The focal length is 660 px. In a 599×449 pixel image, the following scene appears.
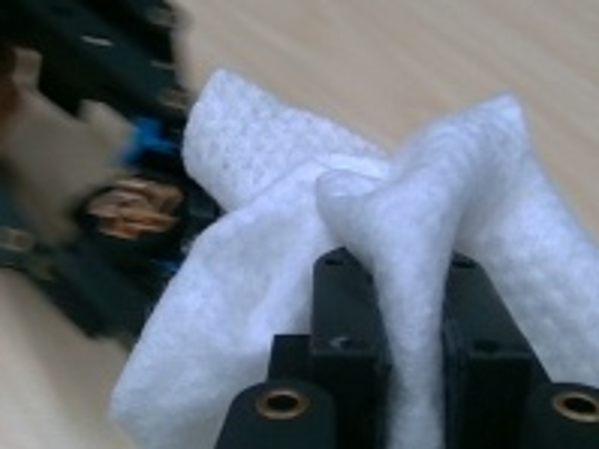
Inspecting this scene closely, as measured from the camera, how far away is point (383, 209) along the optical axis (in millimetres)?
90

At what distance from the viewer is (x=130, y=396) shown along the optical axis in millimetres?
89

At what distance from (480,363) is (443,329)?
0.040ft

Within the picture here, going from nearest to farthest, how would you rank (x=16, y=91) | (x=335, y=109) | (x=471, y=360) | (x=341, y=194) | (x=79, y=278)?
(x=471, y=360)
(x=341, y=194)
(x=79, y=278)
(x=16, y=91)
(x=335, y=109)

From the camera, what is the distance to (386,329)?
8.4 centimetres

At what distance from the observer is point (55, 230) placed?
0.729 feet

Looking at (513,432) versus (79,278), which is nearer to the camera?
(513,432)

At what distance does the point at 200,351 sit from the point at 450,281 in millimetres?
36

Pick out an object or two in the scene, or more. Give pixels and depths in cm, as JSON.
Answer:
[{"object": "wipe", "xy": [413, 263], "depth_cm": 8.6}, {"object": "car", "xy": [130, 209], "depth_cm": 15.6}]

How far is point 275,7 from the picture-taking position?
304 millimetres

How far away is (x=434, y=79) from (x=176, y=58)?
0.12 metres

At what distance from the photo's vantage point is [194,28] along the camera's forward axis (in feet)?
0.97

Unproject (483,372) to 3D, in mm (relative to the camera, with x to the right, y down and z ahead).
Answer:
(20, 16, 70)

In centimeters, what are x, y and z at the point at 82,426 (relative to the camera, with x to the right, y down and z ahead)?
(-5.8, 5.5, 17.7)

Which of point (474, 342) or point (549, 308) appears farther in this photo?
point (549, 308)

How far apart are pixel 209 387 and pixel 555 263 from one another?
5.5 centimetres

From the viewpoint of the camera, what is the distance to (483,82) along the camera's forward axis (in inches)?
10.38

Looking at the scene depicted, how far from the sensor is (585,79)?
0.863 ft
